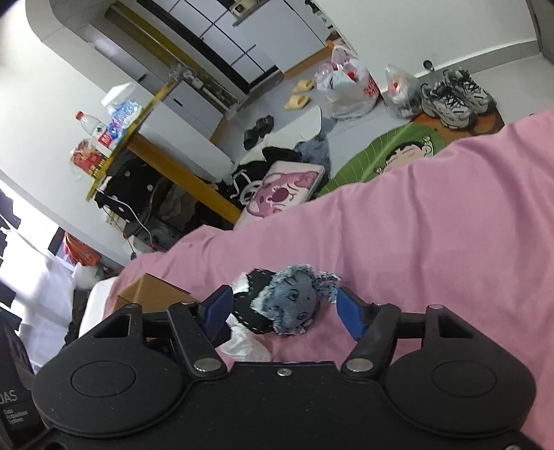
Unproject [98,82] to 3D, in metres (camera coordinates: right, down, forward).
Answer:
(-1.082, -0.850, 1.020)

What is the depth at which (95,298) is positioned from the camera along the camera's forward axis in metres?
0.927

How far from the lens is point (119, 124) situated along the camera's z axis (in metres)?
0.574

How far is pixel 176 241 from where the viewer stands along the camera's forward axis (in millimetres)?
1321

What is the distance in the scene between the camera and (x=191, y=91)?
235.2cm

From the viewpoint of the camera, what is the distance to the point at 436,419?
0.034 metres

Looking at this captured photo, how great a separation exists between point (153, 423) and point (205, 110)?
2886 millimetres

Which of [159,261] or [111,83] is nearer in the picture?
[159,261]

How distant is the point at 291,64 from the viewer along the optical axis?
1.985 metres

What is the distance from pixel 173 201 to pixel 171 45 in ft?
6.867

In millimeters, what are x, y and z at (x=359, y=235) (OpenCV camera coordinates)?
(64, 6, 213)

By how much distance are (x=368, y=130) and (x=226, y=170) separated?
1.040 meters

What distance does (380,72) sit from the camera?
89.5cm

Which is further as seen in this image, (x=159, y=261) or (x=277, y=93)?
(x=277, y=93)

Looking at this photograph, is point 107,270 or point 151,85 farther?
point 151,85

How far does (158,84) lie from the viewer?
2.283 m

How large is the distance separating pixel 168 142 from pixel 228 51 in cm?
172.5

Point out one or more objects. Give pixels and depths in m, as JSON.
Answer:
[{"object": "black stitched fabric", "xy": [244, 304], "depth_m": 0.213}, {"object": "white plastic bag", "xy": [246, 344], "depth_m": 0.204}, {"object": "cardboard box", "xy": [152, 290], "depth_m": 0.279}, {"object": "pink cartoon-printed case", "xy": [284, 190], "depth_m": 1.004}, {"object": "green leaf-shaped rug", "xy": [391, 148], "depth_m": 0.866}]
